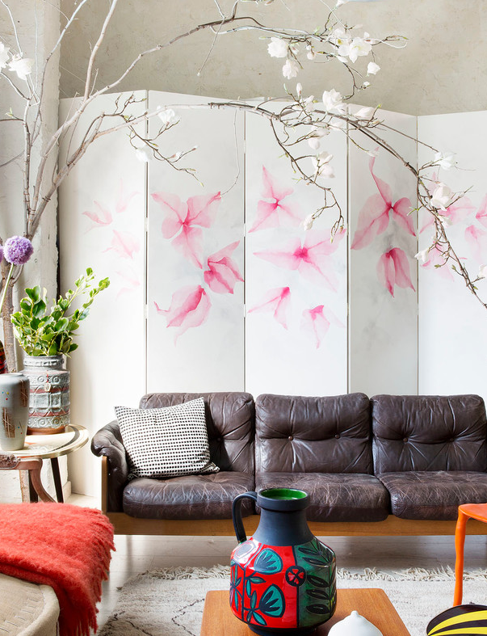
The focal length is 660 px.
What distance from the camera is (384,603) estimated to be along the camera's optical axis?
5.48 feet

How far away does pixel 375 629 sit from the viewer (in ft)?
4.08

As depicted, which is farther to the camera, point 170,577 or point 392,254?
point 392,254

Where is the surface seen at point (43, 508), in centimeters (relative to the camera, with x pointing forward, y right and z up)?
(219, -67, -64)

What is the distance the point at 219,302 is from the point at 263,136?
3.52ft

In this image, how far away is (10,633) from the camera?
1.48 meters

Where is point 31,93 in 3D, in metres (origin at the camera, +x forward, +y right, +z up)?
(3.42, -1.08, 1.14)

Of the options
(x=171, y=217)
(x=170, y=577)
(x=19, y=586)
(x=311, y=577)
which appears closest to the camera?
(x=311, y=577)

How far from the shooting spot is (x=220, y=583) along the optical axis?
275 centimetres

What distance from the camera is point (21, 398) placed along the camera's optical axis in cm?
246

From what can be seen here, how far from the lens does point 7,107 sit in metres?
3.84

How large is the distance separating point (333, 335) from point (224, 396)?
3.11ft

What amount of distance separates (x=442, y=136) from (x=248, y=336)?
1.82 meters

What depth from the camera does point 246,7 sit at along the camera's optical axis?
491 centimetres

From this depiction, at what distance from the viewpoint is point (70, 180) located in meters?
4.16

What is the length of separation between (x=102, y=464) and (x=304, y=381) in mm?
1586

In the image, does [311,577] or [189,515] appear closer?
[311,577]

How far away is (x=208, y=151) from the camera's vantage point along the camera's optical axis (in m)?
4.12

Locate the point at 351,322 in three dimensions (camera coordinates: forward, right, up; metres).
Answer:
(4.14, 0.69, -0.03)

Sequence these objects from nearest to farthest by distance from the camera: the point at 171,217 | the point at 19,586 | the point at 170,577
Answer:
1. the point at 19,586
2. the point at 170,577
3. the point at 171,217

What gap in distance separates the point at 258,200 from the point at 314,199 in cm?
35

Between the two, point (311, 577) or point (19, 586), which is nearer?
point (311, 577)

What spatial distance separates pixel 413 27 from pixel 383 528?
3719mm
